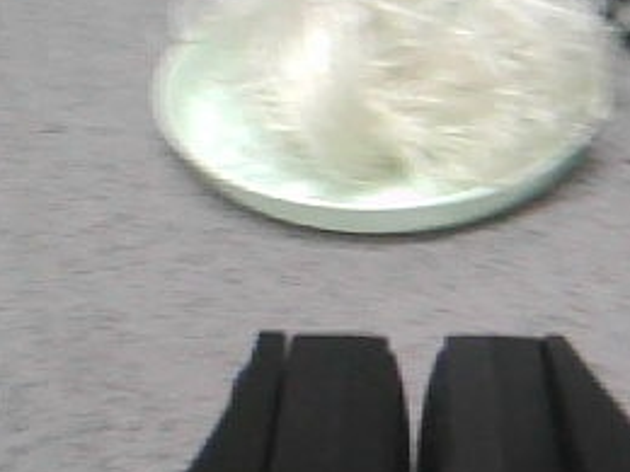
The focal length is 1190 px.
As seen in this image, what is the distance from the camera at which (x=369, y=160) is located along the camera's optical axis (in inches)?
17.16

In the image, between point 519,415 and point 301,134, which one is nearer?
point 519,415

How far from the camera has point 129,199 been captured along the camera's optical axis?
466 millimetres

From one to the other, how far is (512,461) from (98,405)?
0.300 metres

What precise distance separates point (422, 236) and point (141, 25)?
21.4 cm

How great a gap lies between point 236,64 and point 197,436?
164 mm

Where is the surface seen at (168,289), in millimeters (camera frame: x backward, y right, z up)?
(-422, -51, -18)

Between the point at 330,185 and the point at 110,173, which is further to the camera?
the point at 110,173

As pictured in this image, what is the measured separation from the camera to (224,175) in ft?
1.446

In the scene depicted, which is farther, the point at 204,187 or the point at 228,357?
the point at 204,187

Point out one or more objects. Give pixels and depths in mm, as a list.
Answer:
- plate (212, 134): 479 mm
- vermicelli (396, 39): 423 mm

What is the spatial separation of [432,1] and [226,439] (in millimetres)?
357

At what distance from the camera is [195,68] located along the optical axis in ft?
1.671

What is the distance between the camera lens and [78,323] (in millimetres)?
414

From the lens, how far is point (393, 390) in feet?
0.349

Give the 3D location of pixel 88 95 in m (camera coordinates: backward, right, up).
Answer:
(-0.527, -0.099, 0.062)

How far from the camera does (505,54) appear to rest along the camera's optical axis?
0.434 m

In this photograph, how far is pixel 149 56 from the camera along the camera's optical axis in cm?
55.1
